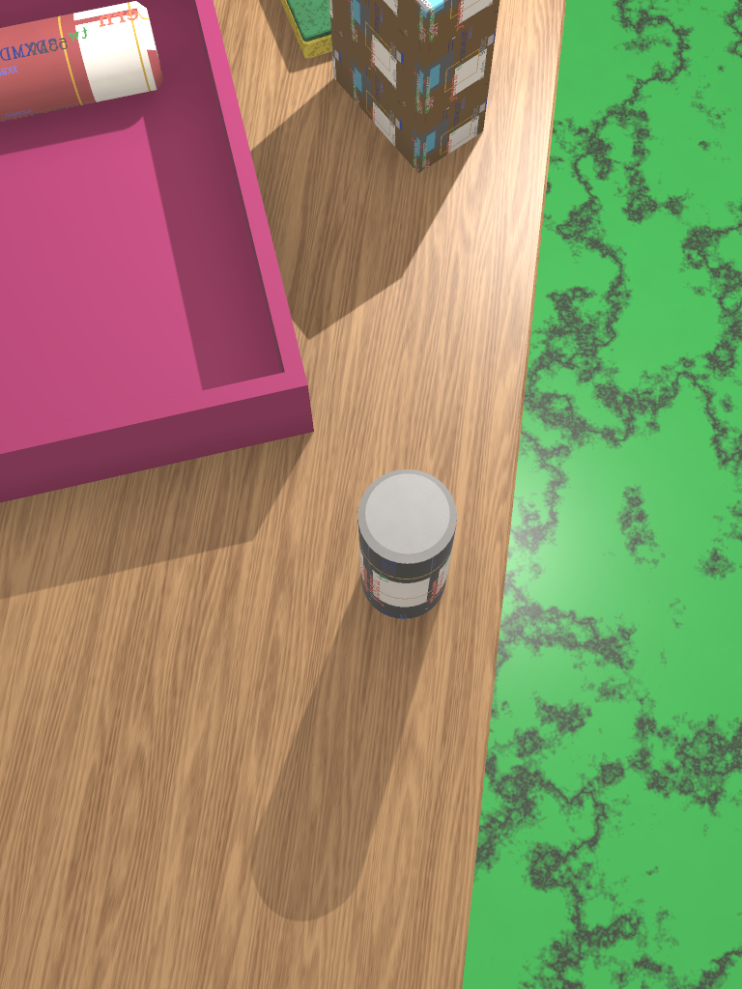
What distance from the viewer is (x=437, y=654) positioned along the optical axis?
79.0 cm

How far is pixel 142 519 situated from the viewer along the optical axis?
82.1 cm

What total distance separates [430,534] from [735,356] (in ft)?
3.705

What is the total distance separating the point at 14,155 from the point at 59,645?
0.358m

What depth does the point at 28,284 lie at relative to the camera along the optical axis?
87.3 cm

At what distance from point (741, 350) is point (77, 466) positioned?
44.63 inches

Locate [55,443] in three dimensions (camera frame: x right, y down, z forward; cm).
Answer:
(-18.8, -3.0, 76.1)

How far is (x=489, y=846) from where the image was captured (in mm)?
1489

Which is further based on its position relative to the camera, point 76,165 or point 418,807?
point 76,165

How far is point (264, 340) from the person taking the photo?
2.815 feet

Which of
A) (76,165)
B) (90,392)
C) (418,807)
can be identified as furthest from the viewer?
(76,165)

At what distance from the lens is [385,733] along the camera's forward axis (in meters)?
0.775

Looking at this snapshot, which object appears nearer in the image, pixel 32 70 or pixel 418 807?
pixel 418 807

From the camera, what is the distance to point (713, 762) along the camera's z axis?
1.518 metres

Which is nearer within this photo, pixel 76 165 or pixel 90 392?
pixel 90 392

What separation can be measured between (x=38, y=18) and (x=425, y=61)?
33.2 centimetres

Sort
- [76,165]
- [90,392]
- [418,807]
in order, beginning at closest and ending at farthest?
[418,807] < [90,392] < [76,165]

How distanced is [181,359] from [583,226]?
103.3cm

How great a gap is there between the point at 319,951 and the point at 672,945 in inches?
33.31

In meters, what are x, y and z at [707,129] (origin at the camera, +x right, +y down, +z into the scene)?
(0.476, -0.515, 1.806)

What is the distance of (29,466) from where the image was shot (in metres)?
0.783

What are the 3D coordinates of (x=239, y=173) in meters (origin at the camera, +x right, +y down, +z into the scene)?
(-0.084, -0.205, 0.817)

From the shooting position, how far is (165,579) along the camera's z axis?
2.649ft
